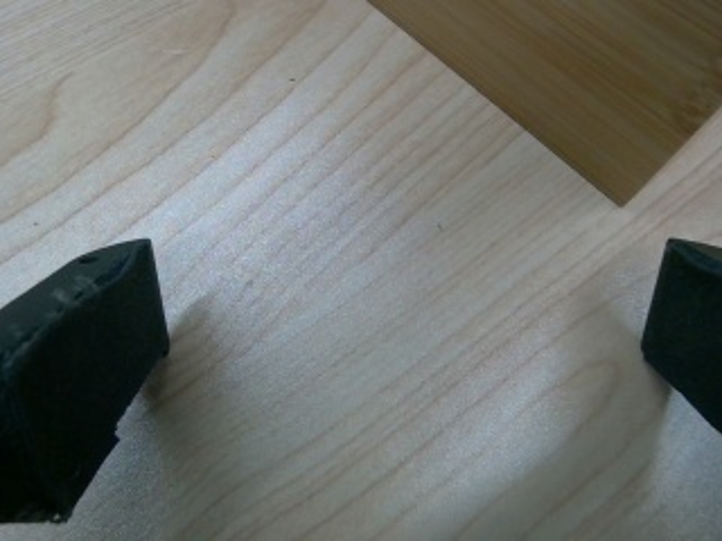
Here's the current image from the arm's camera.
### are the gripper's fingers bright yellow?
no, they're black

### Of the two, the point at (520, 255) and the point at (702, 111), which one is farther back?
The point at (520, 255)

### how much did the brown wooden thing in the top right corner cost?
i can't tell its price from the photo.

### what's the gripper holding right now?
it isn't holding anything, there's just empty space between its fingers.

